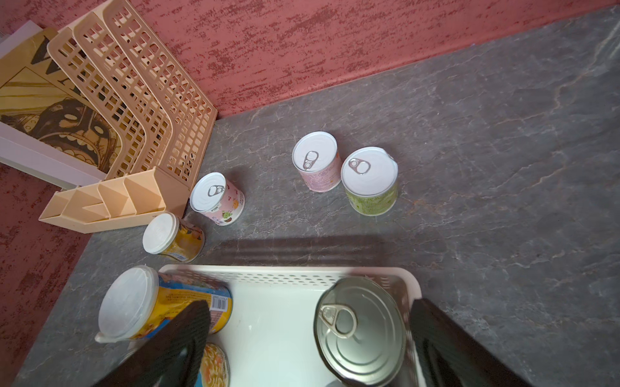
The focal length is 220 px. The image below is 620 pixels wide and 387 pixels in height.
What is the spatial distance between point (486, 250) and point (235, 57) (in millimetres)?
569

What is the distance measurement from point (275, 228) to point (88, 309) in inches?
16.67

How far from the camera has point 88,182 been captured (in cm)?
49.0

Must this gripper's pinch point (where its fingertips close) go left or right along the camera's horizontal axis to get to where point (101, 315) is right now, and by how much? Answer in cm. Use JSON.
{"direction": "left", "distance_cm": 21.4}

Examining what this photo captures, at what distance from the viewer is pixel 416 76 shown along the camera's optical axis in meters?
0.430

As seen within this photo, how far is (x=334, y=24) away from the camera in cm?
43.0

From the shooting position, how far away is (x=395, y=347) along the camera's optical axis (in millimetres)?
166

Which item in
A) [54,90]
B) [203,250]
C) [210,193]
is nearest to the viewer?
[210,193]

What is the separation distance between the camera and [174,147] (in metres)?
0.472

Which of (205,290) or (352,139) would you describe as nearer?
(205,290)

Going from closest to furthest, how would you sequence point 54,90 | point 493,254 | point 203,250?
point 493,254, point 203,250, point 54,90

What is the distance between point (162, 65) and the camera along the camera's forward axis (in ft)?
1.554

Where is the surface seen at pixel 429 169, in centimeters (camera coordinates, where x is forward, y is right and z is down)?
(33.4, 19.1, -2.9)

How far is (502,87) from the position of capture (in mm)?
355

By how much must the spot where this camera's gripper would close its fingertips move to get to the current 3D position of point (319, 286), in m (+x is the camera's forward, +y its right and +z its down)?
(0.192, 0.017, 0.069)

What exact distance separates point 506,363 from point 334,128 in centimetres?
38.4

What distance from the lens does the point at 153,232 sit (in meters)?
0.367

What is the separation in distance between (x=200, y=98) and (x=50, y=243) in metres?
0.491

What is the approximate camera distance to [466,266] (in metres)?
0.262

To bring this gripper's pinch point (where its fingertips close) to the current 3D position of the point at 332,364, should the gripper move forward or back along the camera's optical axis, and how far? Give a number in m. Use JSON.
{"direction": "forward", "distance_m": 0.080}

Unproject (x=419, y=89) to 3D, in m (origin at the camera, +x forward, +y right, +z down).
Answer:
(0.412, 0.216, -0.177)

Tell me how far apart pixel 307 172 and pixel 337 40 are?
297 mm

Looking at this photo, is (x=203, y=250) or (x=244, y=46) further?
(x=244, y=46)

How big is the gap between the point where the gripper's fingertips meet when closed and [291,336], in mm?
235

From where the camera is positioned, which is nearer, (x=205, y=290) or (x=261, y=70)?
(x=205, y=290)

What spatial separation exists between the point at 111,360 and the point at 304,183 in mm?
431

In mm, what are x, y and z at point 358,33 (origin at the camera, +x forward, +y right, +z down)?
(442, 107, -297)
